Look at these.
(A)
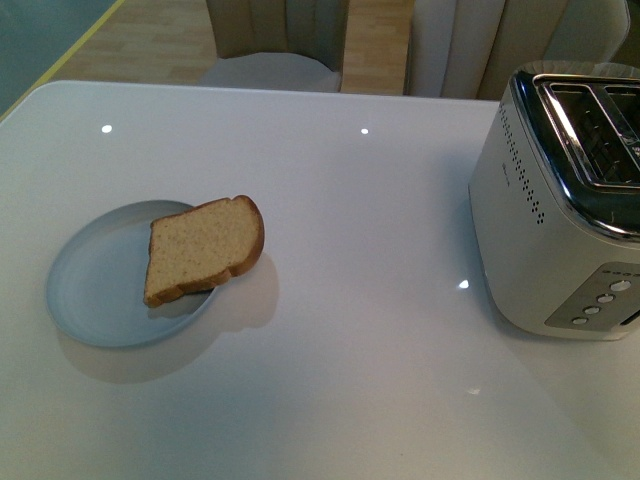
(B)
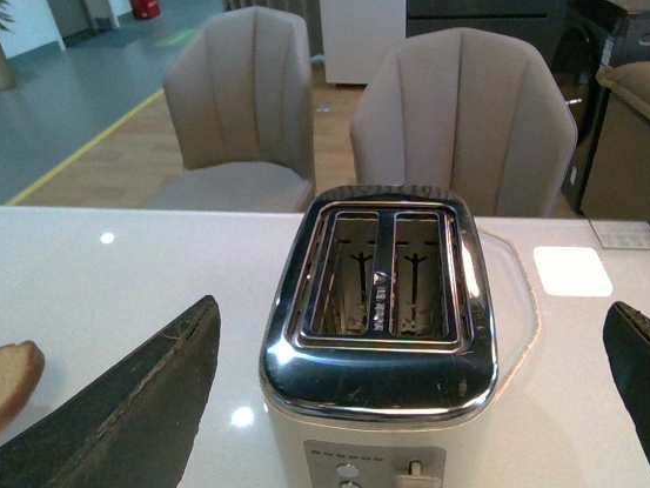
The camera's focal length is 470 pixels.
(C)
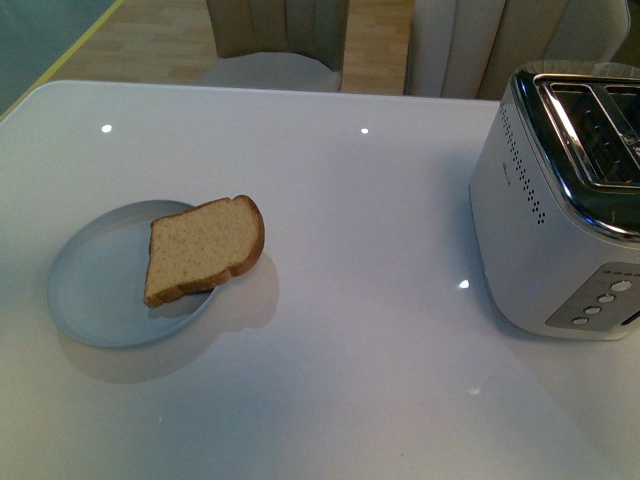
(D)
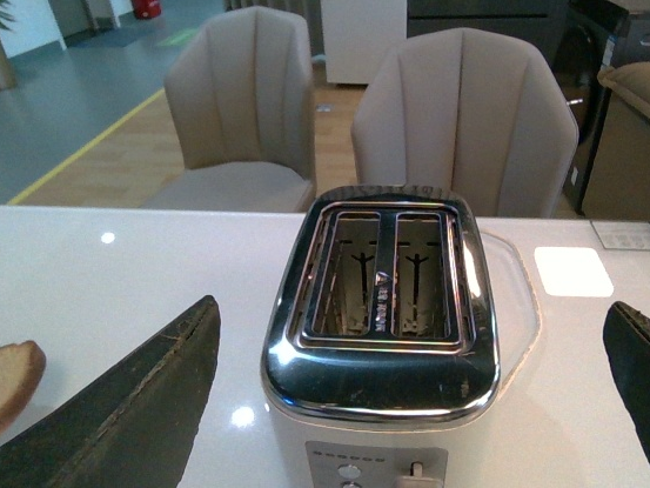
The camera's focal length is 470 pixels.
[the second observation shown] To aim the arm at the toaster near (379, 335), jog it 4 millimetres left and 152 millimetres down.
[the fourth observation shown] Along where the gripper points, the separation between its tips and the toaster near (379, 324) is 158 millimetres.
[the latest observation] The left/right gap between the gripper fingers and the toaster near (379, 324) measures 4 millimetres left.
